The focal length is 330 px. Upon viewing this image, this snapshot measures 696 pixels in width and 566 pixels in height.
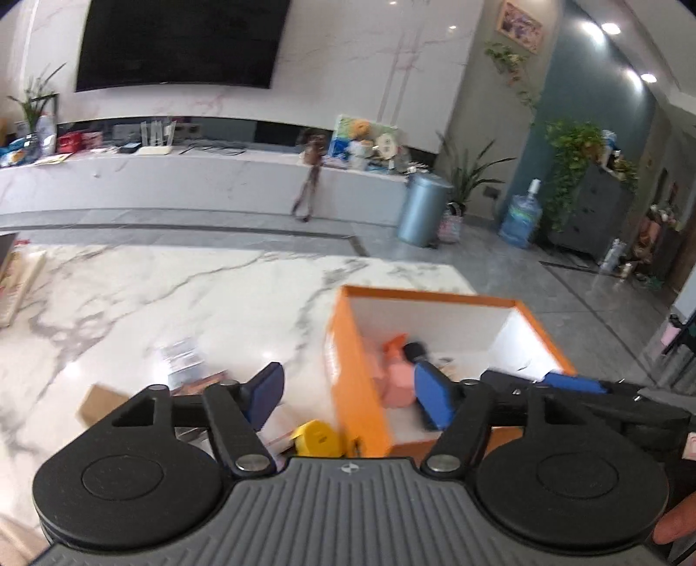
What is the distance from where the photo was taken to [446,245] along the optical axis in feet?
6.70

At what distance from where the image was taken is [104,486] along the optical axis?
41 mm

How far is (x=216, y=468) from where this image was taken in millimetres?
55

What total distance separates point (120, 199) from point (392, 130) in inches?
68.04

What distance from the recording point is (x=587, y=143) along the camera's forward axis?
79.37 inches

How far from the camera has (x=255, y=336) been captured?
0.45m

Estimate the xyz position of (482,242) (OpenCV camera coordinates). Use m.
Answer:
(1.006, -0.363, 2.299)

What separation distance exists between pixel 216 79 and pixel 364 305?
1.71 m

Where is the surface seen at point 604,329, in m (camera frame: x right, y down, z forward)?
(1.729, 0.262, 1.683)

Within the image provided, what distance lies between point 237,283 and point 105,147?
1.77m

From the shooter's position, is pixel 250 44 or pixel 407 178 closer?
pixel 250 44

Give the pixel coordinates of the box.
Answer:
(348,383)

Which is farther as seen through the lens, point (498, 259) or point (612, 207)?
point (612, 207)

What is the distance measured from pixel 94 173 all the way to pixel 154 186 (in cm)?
40.7

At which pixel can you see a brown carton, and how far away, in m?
(98,402), 0.233 m

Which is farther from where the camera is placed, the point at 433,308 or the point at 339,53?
the point at 339,53

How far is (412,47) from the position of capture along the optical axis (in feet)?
5.23

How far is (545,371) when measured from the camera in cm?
40.5

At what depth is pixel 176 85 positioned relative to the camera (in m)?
1.40
